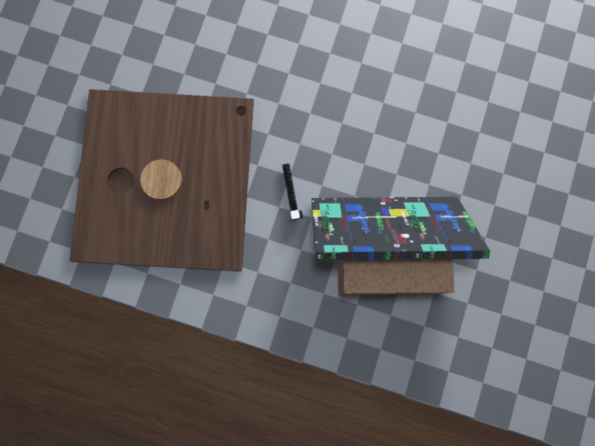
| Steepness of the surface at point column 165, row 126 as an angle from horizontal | 0° |
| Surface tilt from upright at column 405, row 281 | 90° |
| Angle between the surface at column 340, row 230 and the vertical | 36° |
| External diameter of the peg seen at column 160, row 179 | 0.048 meters |
